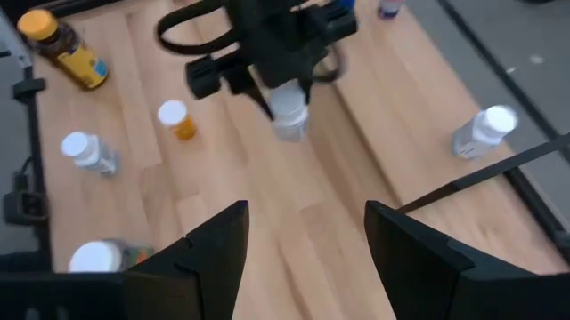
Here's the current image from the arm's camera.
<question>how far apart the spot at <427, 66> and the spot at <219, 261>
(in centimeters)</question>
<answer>That's roughly 54.5 cm.</answer>
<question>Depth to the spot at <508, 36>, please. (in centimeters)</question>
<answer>Depth: 163.2 cm.</answer>
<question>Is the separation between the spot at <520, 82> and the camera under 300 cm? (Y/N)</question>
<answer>Y.</answer>
